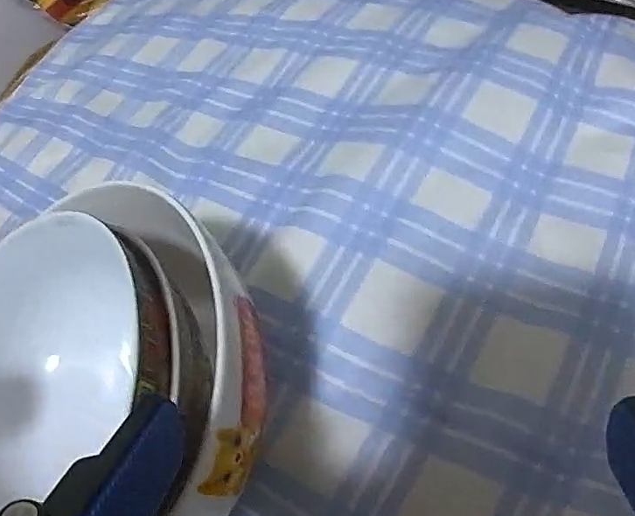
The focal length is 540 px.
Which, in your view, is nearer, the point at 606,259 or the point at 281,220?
the point at 606,259

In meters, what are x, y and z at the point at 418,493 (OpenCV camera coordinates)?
(0.031, 0.076, 0.160)

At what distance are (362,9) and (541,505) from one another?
0.288 metres

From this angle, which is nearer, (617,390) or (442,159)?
(617,390)

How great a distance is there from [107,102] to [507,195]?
265 millimetres

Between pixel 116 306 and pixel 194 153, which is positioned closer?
pixel 116 306

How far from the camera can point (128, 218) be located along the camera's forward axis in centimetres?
18.1

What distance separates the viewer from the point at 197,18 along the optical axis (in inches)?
14.31

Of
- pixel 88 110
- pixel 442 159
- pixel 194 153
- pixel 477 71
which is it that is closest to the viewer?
pixel 442 159

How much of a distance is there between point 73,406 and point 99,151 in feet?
0.584

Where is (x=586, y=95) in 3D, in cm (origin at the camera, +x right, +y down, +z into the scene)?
(12.8, -7.9, 22.9)

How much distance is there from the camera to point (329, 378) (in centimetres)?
18.7

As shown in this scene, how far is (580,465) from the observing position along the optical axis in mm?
147

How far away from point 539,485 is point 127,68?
356 millimetres

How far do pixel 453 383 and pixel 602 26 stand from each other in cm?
22.6

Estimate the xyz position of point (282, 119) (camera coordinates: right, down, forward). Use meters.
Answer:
(-0.019, -0.071, 0.271)

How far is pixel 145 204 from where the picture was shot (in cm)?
17.3

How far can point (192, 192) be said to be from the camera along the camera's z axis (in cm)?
26.1

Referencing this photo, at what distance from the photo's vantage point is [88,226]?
0.159 metres

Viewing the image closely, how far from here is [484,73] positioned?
246mm

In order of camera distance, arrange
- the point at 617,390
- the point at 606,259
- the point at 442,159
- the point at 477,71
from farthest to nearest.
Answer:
1. the point at 477,71
2. the point at 442,159
3. the point at 606,259
4. the point at 617,390

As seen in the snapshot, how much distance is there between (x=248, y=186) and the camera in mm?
250

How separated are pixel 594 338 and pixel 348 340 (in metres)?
0.088
